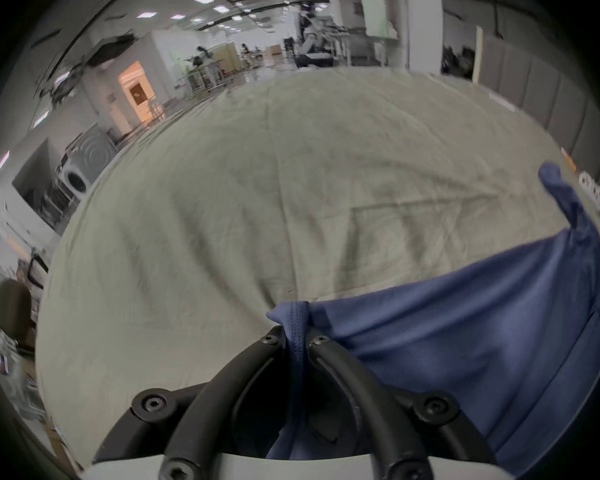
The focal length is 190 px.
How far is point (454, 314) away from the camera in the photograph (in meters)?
0.08

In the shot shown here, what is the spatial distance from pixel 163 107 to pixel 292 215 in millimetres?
7015

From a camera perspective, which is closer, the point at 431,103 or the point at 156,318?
the point at 156,318

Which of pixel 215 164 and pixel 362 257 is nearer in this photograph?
pixel 362 257

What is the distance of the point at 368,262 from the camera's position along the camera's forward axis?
108 mm

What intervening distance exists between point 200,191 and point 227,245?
0.08m

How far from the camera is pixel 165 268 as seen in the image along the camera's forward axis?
0.13m

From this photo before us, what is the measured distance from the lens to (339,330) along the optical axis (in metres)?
0.09

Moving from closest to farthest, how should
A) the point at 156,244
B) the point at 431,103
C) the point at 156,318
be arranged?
the point at 156,318
the point at 156,244
the point at 431,103

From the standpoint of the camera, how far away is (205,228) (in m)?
0.14

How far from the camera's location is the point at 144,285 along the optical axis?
125 mm

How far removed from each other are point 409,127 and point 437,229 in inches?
6.36

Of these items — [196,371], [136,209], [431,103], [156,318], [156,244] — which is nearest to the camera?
[196,371]

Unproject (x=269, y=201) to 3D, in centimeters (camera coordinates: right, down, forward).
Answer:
(-2.4, -3.1, 14.8)

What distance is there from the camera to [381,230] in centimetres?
11.8

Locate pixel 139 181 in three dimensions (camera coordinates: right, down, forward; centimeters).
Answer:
(-27.0, -10.0, 23.9)

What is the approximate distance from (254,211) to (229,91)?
62.9 centimetres

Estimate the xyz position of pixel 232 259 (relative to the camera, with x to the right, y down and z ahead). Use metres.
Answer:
(-0.045, 0.013, 0.124)

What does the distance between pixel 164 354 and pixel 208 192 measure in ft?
0.48

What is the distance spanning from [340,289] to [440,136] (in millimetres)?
232

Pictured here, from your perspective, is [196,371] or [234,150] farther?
[234,150]

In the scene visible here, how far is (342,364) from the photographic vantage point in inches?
2.52

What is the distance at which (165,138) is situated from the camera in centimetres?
34.5
